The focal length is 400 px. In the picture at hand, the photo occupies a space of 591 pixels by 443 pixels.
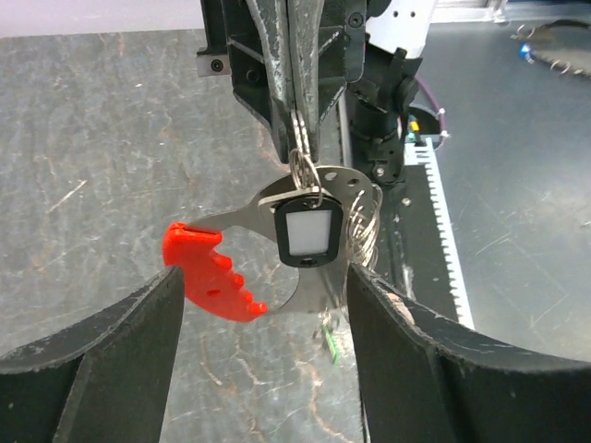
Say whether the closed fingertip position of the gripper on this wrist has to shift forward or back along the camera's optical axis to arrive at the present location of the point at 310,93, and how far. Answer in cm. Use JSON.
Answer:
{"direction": "back", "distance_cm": 2.6}

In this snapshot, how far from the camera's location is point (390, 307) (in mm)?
101

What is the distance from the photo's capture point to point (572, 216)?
528mm

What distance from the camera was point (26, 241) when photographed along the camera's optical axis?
19.98 inches

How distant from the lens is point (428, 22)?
43.8cm

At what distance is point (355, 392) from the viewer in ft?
1.386

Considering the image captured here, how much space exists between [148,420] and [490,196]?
537 mm

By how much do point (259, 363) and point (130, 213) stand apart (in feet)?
0.872

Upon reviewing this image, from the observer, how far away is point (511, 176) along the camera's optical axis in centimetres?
55.9

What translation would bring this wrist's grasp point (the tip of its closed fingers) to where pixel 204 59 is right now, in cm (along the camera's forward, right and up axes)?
(3.5, -3.1, 9.5)

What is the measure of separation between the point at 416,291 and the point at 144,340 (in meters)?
0.421

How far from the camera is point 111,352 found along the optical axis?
0.077 metres

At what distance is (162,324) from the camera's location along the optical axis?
116 mm

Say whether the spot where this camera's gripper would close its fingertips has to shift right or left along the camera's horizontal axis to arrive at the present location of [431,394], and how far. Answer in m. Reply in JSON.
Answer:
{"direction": "right", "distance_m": 0.037}

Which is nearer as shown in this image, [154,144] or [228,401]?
[228,401]

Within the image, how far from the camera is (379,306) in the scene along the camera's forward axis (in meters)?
0.105

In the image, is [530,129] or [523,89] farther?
[523,89]

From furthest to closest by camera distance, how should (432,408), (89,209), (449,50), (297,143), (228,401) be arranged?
1. (449,50)
2. (89,209)
3. (228,401)
4. (297,143)
5. (432,408)

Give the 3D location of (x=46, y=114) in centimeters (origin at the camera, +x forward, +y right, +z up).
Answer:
(62.3, -40.8, 17.4)

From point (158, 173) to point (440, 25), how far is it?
55.7cm

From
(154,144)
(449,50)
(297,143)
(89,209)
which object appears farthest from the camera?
(449,50)

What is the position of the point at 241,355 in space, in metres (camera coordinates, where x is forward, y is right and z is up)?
(0.440, -0.061, -0.150)

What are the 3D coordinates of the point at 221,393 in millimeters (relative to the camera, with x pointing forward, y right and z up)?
(420, -80, -184)

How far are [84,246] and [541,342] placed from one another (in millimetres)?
555

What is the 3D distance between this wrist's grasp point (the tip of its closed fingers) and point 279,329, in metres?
0.323

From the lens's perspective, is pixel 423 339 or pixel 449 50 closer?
pixel 423 339

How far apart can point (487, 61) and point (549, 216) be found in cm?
29.6
